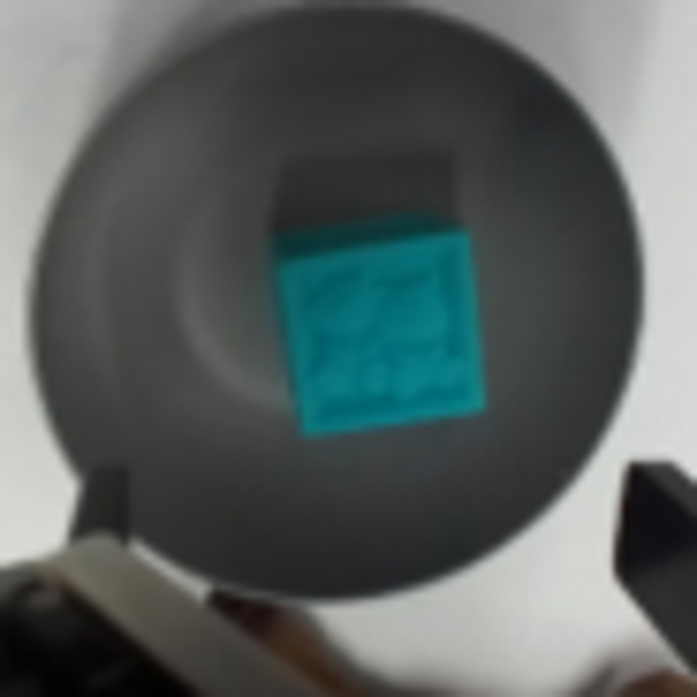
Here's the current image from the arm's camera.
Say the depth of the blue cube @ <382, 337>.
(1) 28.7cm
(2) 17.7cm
(1)

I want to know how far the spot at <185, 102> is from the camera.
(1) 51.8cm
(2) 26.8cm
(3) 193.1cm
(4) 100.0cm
(2)

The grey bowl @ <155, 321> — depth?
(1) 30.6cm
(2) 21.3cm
(1)

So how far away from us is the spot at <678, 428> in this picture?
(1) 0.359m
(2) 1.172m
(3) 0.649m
(1)

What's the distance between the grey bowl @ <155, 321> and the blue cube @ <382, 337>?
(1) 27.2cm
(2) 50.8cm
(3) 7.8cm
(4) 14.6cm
(3)

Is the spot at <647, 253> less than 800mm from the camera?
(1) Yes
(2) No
(1)

